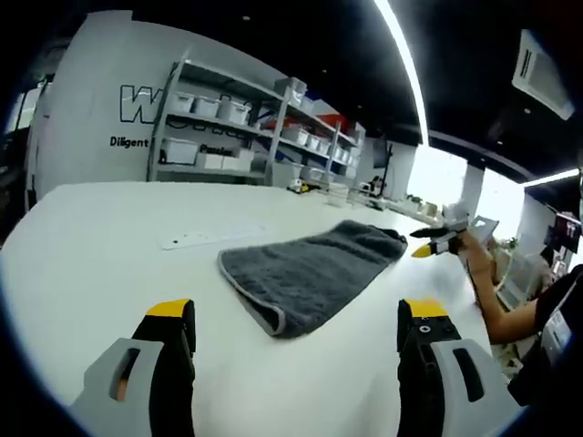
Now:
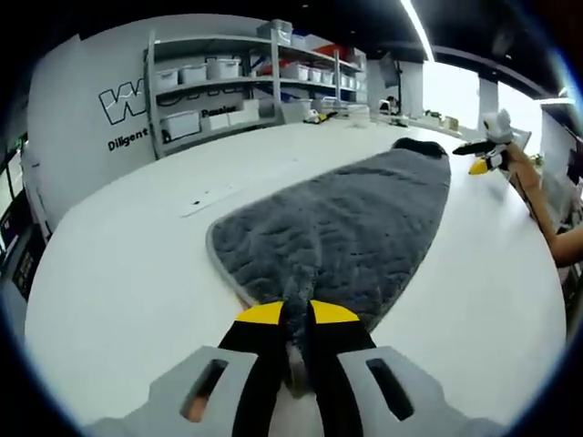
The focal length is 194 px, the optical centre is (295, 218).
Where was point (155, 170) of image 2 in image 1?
[147, 190]
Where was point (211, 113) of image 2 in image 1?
[209, 150]
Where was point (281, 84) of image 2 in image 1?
[280, 143]
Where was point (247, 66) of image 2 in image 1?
[254, 116]
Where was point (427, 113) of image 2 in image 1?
[409, 197]
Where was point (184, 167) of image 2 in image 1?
[172, 200]
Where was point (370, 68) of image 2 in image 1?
[366, 145]
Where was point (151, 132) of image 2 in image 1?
[151, 146]
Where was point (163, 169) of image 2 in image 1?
[155, 192]
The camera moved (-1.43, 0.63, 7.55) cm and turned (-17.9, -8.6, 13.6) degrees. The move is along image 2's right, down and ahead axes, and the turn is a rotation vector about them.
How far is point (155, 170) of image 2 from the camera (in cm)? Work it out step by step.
Same point in image 1: (147, 190)
Lens distortion: too large to triangulate
Depth by eye ≈ 49.9 cm
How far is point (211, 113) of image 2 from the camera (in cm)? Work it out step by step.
Same point in image 1: (209, 150)
Lens distortion: too large to triangulate
Depth by eye ≈ 217.0 cm
